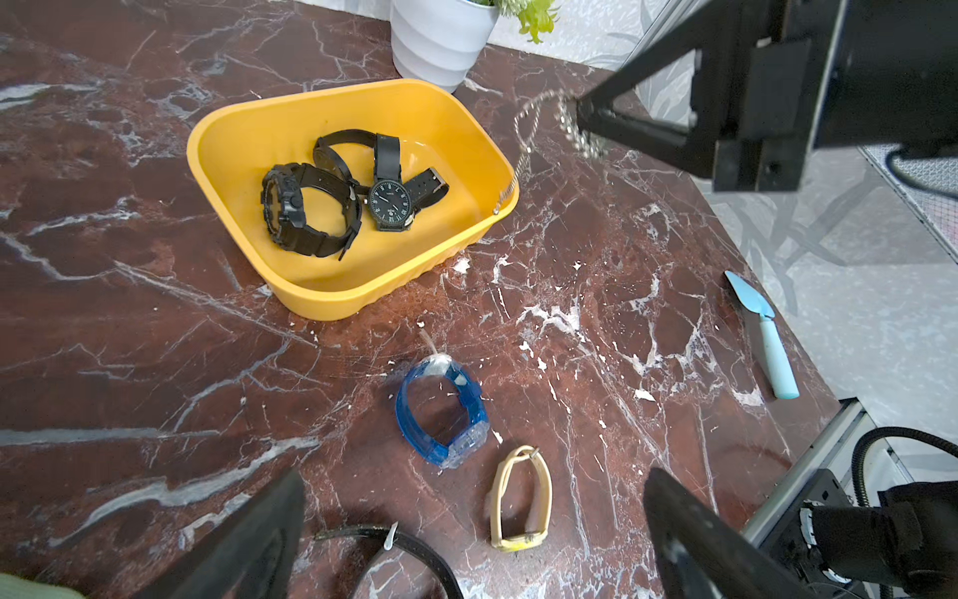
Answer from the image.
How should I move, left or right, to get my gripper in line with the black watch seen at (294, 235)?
The answer is left.

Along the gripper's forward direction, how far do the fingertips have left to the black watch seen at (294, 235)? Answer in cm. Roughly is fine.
18 centimeters along the approach axis.

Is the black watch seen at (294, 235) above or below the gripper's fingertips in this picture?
The black watch seen at (294, 235) appears above the gripper's fingertips in the picture.

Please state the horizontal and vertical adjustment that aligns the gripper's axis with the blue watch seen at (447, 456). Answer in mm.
Move 21 millimeters left and 109 millimeters down.

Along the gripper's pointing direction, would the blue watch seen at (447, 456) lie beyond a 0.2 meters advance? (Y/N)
N

